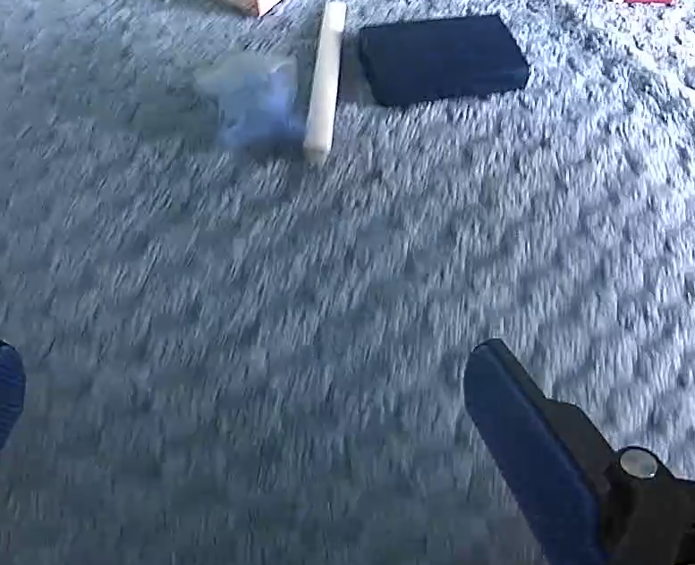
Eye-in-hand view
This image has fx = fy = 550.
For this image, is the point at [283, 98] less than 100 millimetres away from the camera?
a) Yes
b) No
b
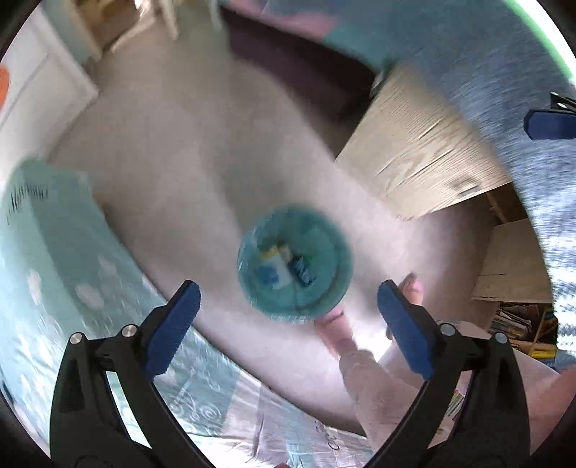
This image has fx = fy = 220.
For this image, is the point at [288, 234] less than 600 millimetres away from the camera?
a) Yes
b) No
a
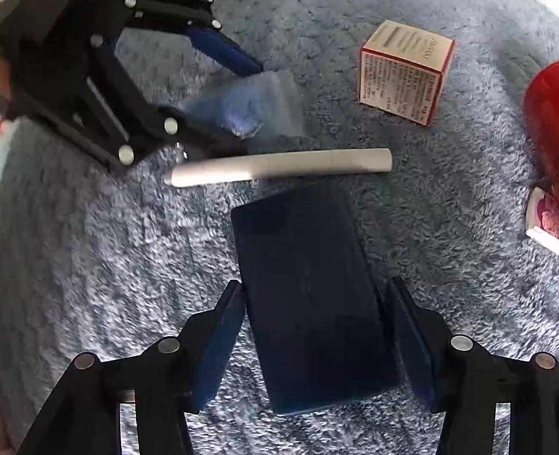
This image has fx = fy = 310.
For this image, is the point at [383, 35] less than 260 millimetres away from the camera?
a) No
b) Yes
b
